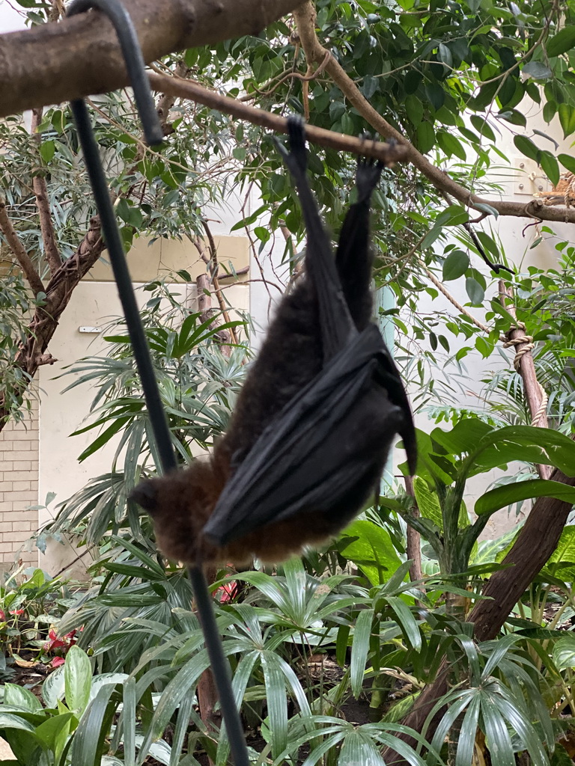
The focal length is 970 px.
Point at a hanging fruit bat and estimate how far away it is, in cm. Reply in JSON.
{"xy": [296, 412], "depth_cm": 61.4}
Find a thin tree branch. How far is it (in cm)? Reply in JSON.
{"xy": [277, 121], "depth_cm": 67.3}
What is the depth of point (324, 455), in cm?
61.4
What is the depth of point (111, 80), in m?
0.614
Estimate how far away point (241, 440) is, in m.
0.636
